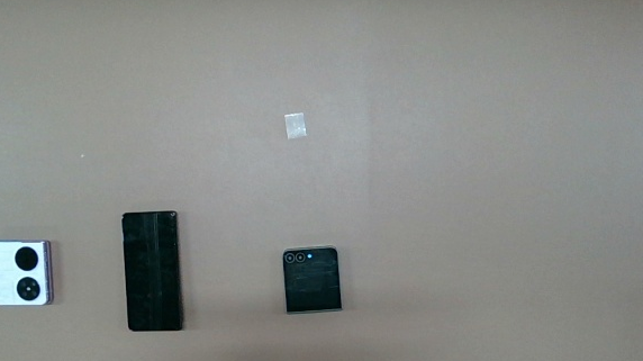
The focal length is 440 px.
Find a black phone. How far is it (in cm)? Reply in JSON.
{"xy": [311, 281], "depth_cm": 56.5}
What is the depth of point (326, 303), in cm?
56.6
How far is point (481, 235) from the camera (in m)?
0.553
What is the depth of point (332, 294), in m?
0.565
